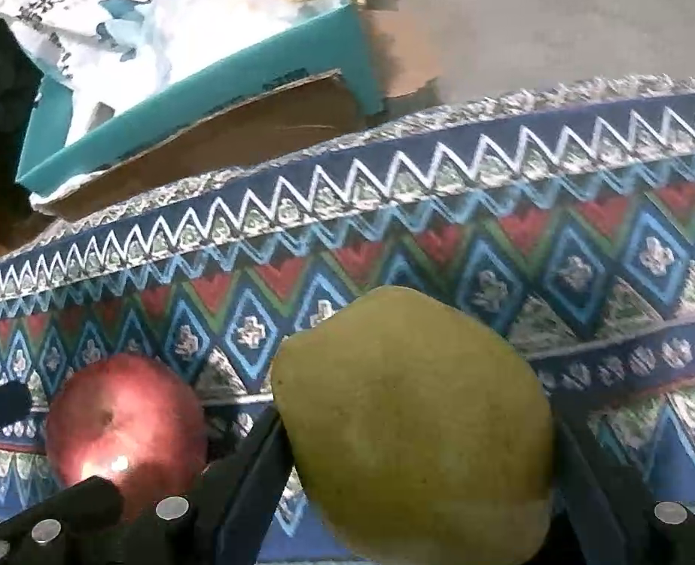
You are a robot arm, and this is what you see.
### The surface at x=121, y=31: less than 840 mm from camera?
Yes.

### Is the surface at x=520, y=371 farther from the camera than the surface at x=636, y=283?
No.

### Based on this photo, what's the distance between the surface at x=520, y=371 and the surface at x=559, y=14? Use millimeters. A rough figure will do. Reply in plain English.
That's roughly 922 mm.

